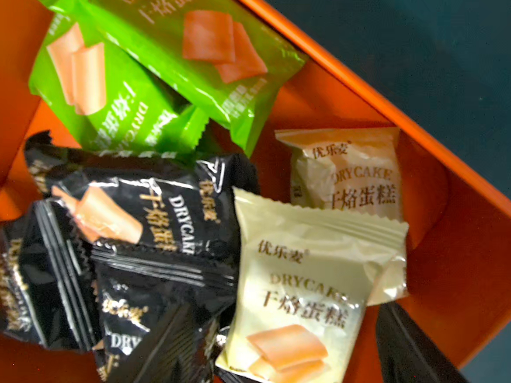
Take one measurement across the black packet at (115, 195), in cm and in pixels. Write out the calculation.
True span ≈ 7.0 cm
Edges: (38, 186), (234, 209)
Apparent span = sqrt((234 - 38)^2 + (209 - 186)^2) = 197 px
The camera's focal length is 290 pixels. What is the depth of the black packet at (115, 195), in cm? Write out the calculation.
Distance from the camera = focal length * true span / apparent span = 290 * 7.0 / 197 = 10.3 cm
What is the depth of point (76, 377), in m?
0.15
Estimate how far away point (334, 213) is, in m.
0.10
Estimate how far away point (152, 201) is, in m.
0.10
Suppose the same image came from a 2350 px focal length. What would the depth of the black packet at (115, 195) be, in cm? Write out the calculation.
Distance from the camera = focal length * true span / apparent span = 2350 * 7.0 / 197 = 83.5 cm
